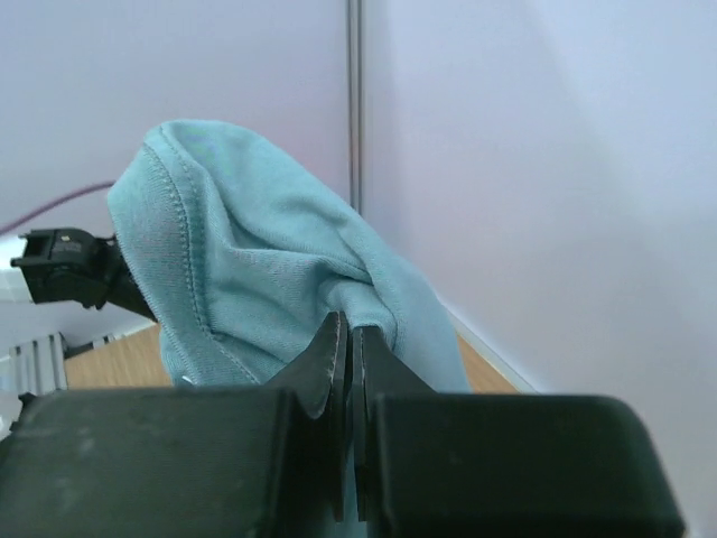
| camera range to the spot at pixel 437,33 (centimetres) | 71.2 |
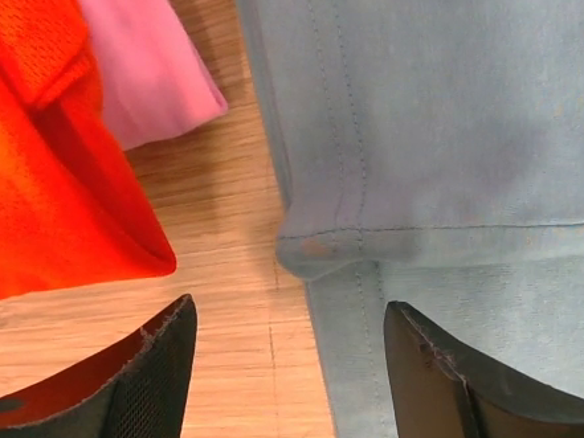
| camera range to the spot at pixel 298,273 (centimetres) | 16.9 |
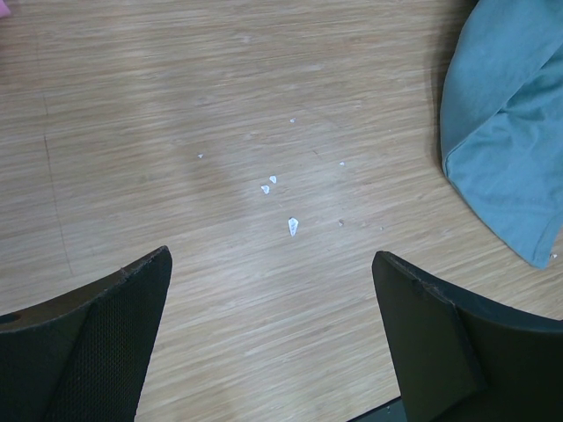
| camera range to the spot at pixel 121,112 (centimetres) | 24.8 |
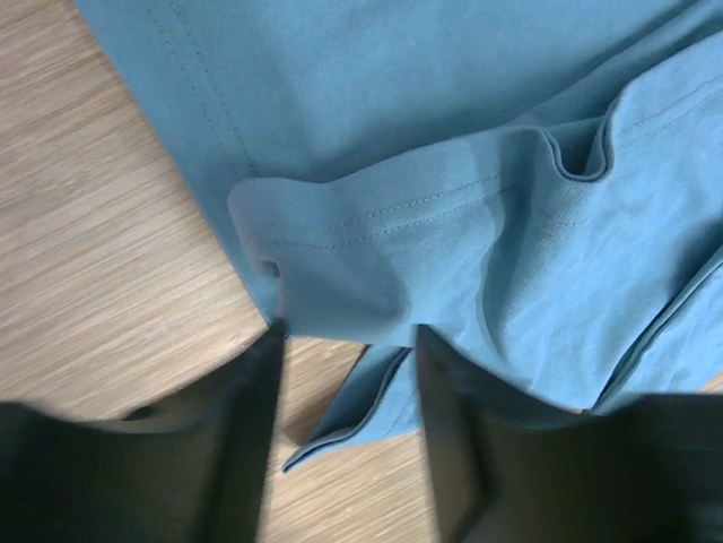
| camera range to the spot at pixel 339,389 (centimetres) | 22.7 |
